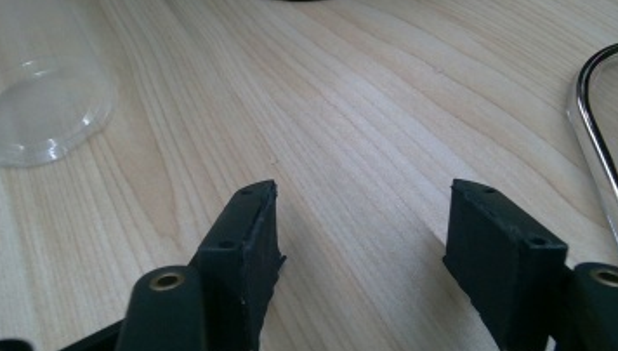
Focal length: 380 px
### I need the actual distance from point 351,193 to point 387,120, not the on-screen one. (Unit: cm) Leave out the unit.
3.3

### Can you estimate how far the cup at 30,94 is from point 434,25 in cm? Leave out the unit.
16.3

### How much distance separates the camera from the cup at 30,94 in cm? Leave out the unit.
14.8

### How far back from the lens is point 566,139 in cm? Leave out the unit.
12.4

